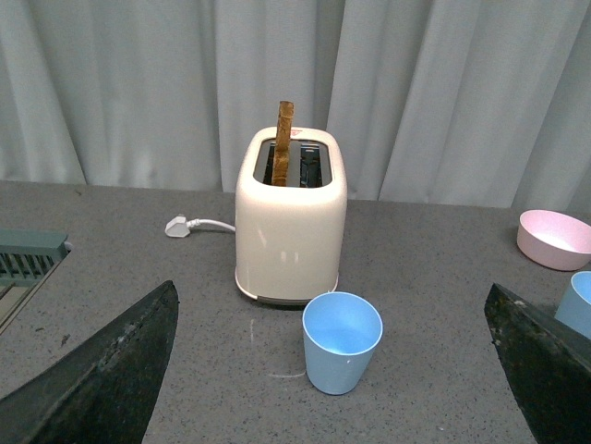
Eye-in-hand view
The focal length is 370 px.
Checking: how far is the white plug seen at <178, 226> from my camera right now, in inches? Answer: Around 22.8 inches
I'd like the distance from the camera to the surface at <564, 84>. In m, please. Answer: Around 0.610 metres
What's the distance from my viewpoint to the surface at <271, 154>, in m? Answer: Around 0.480 metres
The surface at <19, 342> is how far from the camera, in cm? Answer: Around 40.8 centimetres
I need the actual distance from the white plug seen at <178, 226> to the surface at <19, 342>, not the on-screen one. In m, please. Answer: Around 0.249 metres
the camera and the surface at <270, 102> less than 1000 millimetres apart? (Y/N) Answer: Y
